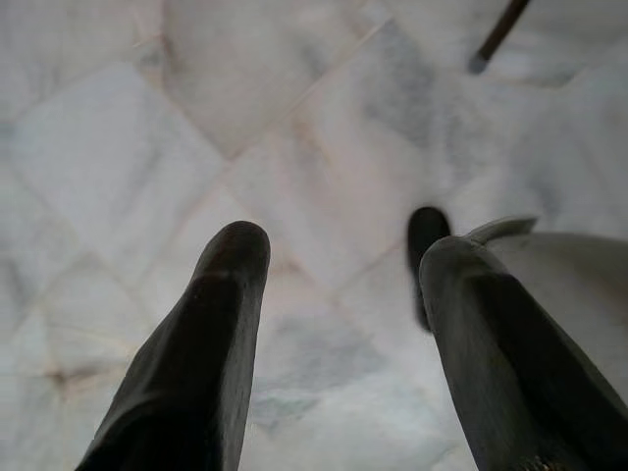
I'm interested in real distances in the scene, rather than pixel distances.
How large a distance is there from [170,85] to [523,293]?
696 mm

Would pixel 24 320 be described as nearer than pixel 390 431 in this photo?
No

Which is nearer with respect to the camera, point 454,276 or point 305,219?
point 454,276

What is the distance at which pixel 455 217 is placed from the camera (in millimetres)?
618

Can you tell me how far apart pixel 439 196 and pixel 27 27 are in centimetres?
76.6

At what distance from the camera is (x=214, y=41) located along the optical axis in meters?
0.640

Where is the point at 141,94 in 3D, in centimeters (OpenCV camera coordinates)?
(-28.8, -23.6, 66.5)

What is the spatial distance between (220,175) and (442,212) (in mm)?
360

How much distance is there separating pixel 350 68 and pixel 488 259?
59.6cm

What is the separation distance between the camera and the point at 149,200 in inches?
26.65

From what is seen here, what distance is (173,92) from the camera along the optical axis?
0.656m

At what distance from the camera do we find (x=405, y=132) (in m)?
0.616

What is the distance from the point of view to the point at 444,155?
612 millimetres

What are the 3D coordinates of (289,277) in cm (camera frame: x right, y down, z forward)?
(-4.0, 6.8, 65.5)

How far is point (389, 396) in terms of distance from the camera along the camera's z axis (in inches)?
25.59

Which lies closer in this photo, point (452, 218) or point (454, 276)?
point (454, 276)

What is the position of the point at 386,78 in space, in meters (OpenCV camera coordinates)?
(0.110, -0.243, 0.612)

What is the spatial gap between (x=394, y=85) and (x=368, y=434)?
1.846 ft

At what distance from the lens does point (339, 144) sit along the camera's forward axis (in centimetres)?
62.9

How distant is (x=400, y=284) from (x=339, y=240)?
0.119m

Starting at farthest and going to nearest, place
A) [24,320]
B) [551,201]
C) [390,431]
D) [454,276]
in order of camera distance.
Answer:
[24,320] > [390,431] > [551,201] > [454,276]

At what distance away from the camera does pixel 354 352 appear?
2.135 feet

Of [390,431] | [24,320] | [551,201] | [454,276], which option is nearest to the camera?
[454,276]
